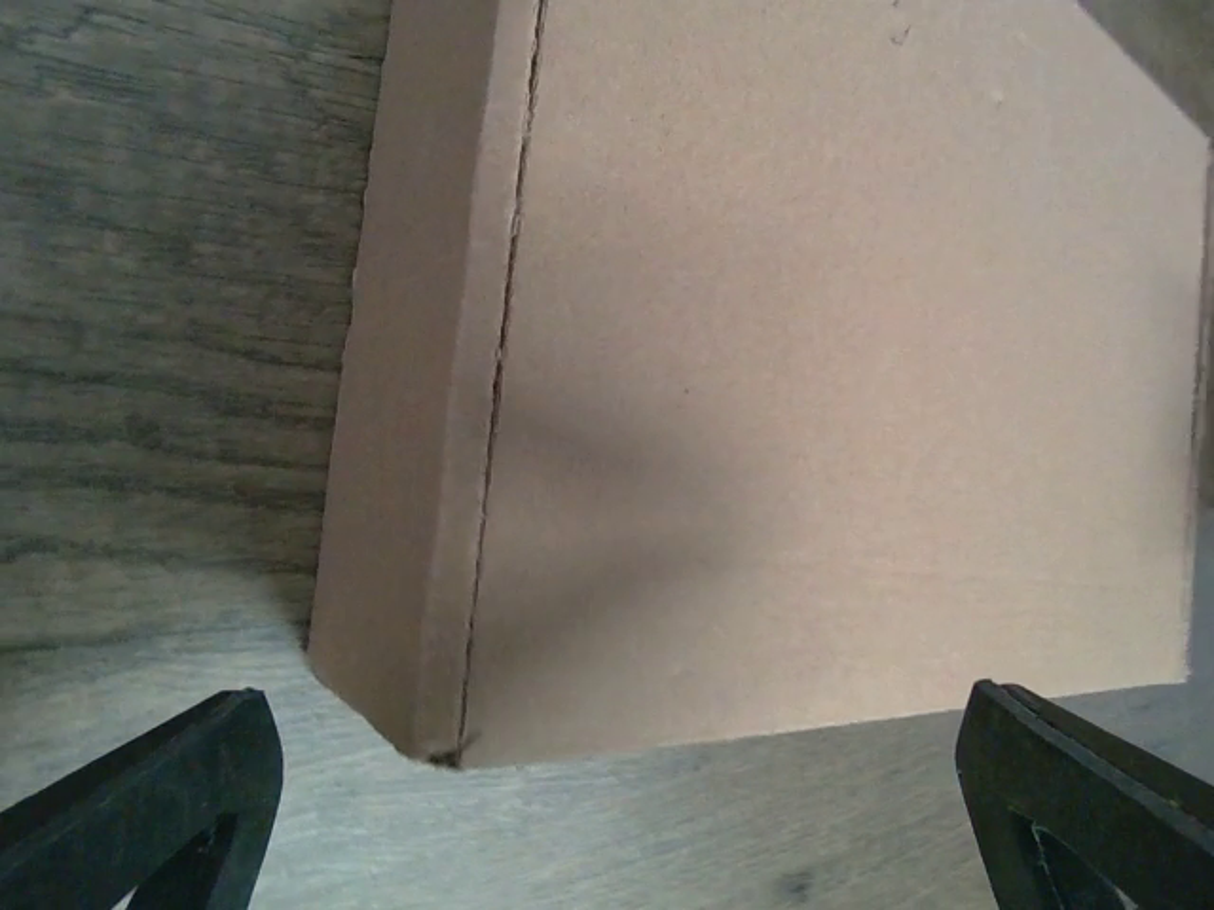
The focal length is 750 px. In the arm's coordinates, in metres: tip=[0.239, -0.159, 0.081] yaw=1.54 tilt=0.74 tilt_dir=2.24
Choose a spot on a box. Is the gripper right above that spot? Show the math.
Box: at (769, 374)
Spot straight below the gripper: (572, 709)
Error right in the picture ≈ 0.039 m
Error up in the picture ≈ 0.050 m
Picture right, in the arm's axes = (cos(yaw), sin(yaw)) = (cos(1.54), sin(1.54)) = (0.031, 1.000)
Picture up, in the arm's axes = (-sin(yaw), cos(yaw)) = (-1.000, 0.031)
Move = error right · picture right + error up · picture up = 0.039 · (0.031, 1.000) + 0.050 · (-1.000, 0.031) = (-0.049, 0.041) m
Target = tip + move = (0.239, -0.159) + (-0.049, 0.041) = (0.190, -0.118) m
Distance to move = √((-0.049)² + 0.041²) = 0.064 m
Lined up (within 0.02 m)? 0.064 ≥ 0.02, so no
